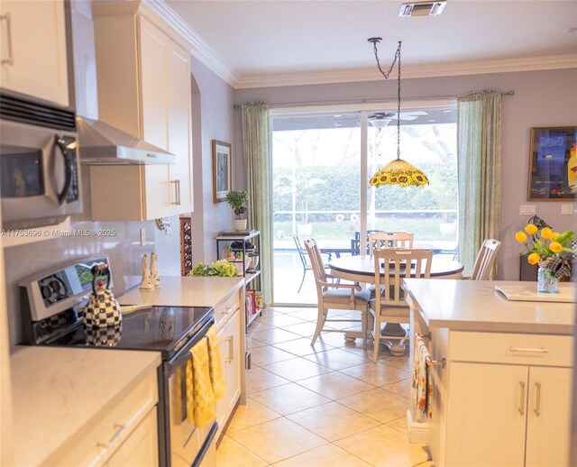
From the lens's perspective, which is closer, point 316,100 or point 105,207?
point 105,207

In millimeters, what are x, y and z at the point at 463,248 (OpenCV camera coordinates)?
(1985, 168, 5359)

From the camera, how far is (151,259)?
9.78ft

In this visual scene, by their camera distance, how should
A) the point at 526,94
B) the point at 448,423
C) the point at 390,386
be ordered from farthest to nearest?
1. the point at 526,94
2. the point at 390,386
3. the point at 448,423

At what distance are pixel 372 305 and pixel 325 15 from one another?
2445 mm

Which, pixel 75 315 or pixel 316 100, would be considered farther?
pixel 316 100

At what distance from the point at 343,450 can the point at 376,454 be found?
19cm

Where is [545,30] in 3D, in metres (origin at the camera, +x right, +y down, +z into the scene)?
(2.23, -1.76, 4.11)

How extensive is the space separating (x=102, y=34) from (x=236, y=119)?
11.2ft

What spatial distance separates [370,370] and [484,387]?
189cm

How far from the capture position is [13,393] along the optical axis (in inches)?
57.4

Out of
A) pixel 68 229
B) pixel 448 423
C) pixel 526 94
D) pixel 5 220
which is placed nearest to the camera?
pixel 5 220

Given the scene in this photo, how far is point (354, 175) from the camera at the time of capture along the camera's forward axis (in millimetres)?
5754

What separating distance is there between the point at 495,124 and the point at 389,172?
1.84 meters

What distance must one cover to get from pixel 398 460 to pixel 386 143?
3849mm

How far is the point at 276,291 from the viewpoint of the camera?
611cm

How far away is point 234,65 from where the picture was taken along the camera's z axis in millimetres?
5062

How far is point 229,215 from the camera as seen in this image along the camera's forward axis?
548 cm

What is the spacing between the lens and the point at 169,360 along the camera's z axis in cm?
181

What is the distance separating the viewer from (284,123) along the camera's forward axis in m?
5.85

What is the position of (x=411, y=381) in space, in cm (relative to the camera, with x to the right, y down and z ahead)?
(72, 86, 276)

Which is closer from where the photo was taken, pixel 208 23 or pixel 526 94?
pixel 208 23

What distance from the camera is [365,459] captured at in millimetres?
2625
